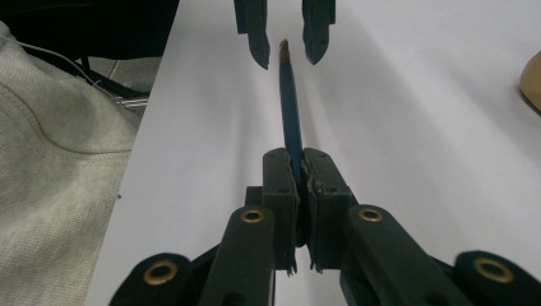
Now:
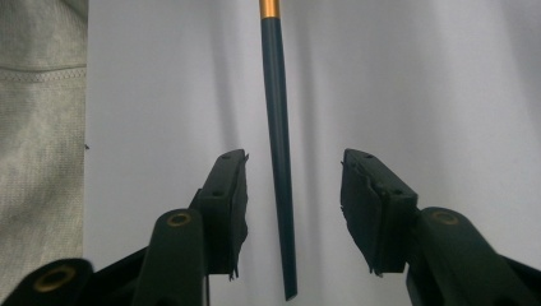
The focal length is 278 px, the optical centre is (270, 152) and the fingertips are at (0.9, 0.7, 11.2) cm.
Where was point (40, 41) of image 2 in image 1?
[98, 134]
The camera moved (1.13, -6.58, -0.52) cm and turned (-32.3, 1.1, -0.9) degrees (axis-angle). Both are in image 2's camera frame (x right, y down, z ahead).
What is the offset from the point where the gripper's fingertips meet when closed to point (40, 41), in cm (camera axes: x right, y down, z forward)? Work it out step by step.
Same point in image 1: (98, 134)
Lens distortion: small
Without the rotation = (98, 134) rotated by (32.3, -1.1, 0.9) degrees = (50, -56)
Disparity in y = -56 - 41 = -97 px
Pixels from centre = -56 - 152 = -208 px
Depth = (focal length * move down - pixels from centre * move ahead) / disparity = (278 * (-6.58) - (-208) * (-0.52)) / (-97) = (-1829.24 - 108.16) / (-97) = -1937.4 / (-97) = 20.0 cm
Right of the camera: about -16.7 cm
Down from the camera: about -8.1 cm
From the fingertips = (right, down, depth) - fingertips = (-16.7, -8.1, 20.0) - (0.9, 0.7, 11.2) = (-17.6, -8.8, 8.8) cm
If I closed now, would that point be between the fingertips? no
